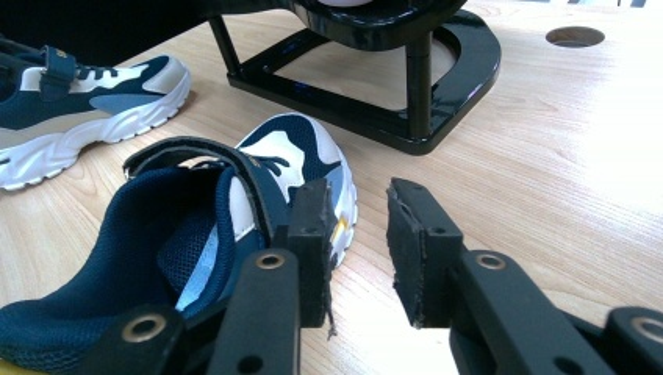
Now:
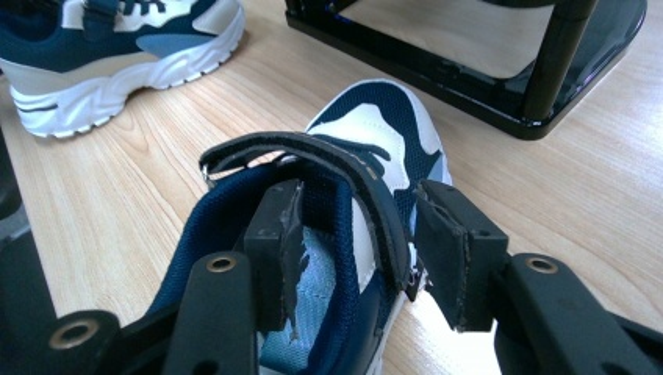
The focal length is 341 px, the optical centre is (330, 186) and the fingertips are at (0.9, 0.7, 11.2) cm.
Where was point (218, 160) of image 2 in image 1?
[137, 163]
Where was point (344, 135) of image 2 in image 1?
[256, 152]
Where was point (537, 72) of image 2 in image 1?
[409, 99]
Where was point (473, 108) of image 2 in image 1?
[375, 135]
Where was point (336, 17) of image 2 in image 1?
[271, 76]
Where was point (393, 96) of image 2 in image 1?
[299, 124]
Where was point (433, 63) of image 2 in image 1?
[345, 104]
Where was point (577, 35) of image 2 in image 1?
[428, 68]
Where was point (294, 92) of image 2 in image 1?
[231, 136]
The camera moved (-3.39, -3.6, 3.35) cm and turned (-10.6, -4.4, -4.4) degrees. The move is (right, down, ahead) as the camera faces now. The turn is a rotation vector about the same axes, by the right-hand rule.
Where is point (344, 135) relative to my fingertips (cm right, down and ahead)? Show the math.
Same point in image 1: (256, 152)
Lens distortion: small
With the camera's turn undone = (256, 152) rotated by (10.6, 4.4, 4.4) degrees = (286, 82)
Disparity in x = 286 - 344 = -58 px
Pixels from centre = 286 - 330 = -44 px
Depth = (focal length * move right - pixels from centre * move ahead) / disparity = (341 * (-3.39) - (-44) * 3.35) / (-58) = (-1155.99 - (-147.4)) / (-58) = -1008.59 / (-58) = 17.4 cm
Right of the camera = (x - centre x) * depth / focal length = (344 - 330) * 17.4 / 341 = 0.7 cm
Down from the camera = (y - centre y) * depth / focal length = (135 - 186) * 17.4 / 341 = -2.6 cm
Offset = (right, down, depth) - fingertips = (0.7, -2.6, 17.4) - (0.9, 0.7, 11.2) = (-0.2, -3.3, 6.2) cm
Between the fingers? no
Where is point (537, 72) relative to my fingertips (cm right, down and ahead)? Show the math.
Same point in image 1: (409, 99)
Lens distortion: small
With the camera's turn undone = (409, 99) rotated by (10.6, 4.4, 4.4) degrees = (453, 33)
Disparity in x = 453 - 537 = -84 px
Pixels from centre = 453 - 330 = 123 px
Depth = (focal length * move right - pixels from centre * move ahead) / disparity = (341 * (-3.39) - 123 * 3.35) / (-84) = (-1155.99 - 412.05) / (-84) = -1568.04 / (-84) = 18.7 cm
Right of the camera ~ 11.5 cm
Down from the camera ~ -6.3 cm
Offset = (right, down, depth) - fingertips = (11.5, -6.3, 18.7) - (0.9, 0.7, 11.2) = (10.6, -7.0, 7.5) cm
Between the fingers? no
